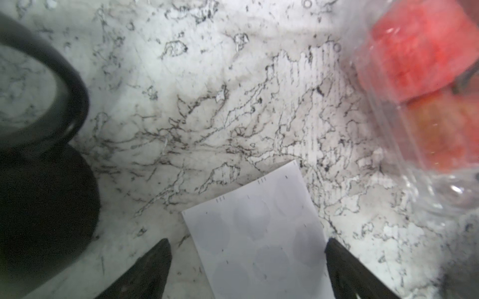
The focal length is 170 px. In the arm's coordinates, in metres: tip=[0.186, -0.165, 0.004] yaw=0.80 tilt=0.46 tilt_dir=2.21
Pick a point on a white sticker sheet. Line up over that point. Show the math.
White sticker sheet: pixel (258, 233)
Where the gripper would land: (245, 245)
Gap right in the image ≈ 0.008 m
Gap up in the image ≈ 0.006 m
Image right, in the arm's axes = (cos(yaw), sin(yaw)) = (cos(0.80), sin(0.80)) = (0.697, 0.717)
Image up, in the arm's axes = (-sin(yaw), cos(yaw)) = (-0.717, 0.697)
Move = gap right × image right + gap up × image up = 0.008 × (0.697, 0.717) + 0.006 × (-0.717, 0.697) = (0.001, 0.010) m
New position = tip + move = (0.186, -0.165) + (0.001, 0.010) = (0.187, -0.155) m
Distance to move = √(0.001² + 0.010²) = 0.010 m
Already lined up (within 0.02 m)? 0.010 < 0.02, so yes
